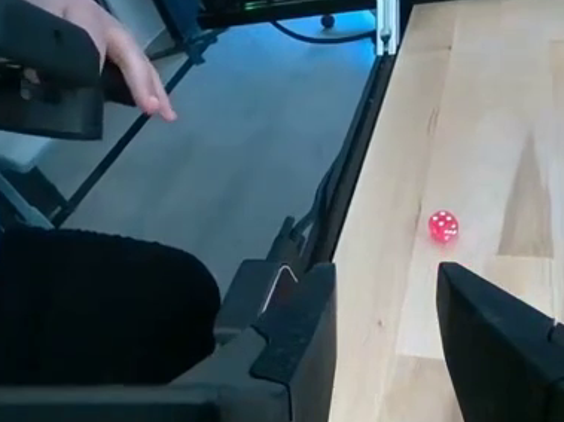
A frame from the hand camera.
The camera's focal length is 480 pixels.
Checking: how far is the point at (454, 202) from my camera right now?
31.1 cm.

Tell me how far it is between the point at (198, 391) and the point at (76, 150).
243.1 cm.

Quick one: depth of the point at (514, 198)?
29.7 cm.

